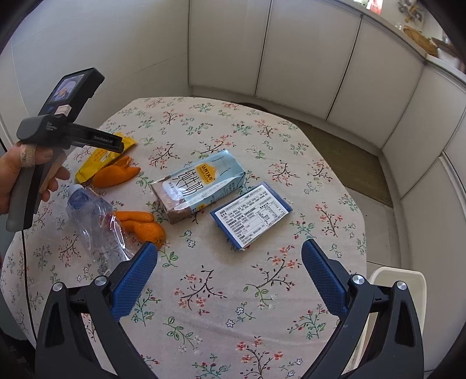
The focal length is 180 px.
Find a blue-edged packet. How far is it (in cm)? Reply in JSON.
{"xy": [252, 214], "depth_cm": 21.4}
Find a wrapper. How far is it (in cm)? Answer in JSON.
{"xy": [99, 157], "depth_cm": 26.2}
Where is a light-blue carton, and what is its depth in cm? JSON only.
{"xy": [201, 184], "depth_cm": 22.8}
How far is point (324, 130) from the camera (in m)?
0.85
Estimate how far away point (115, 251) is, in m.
0.15
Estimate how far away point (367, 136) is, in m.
0.73
